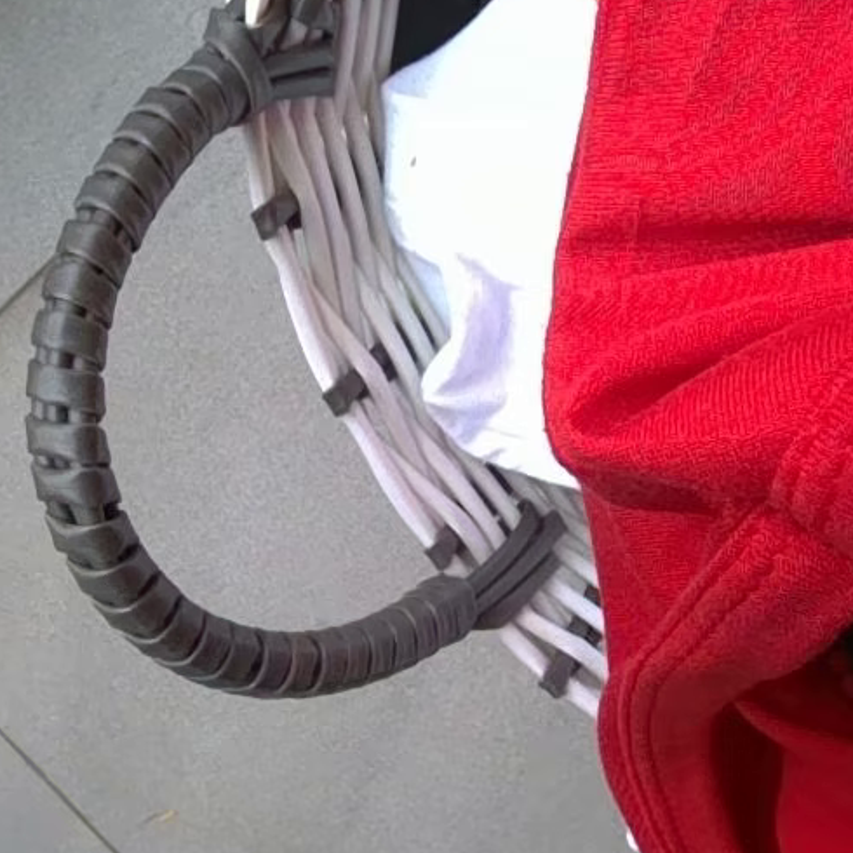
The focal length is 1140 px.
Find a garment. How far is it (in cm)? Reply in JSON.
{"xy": [486, 105], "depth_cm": 21.5}
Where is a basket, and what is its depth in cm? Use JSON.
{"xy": [284, 70], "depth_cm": 20.2}
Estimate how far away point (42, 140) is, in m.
0.57
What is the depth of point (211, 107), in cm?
19.0
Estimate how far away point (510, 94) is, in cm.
21.3
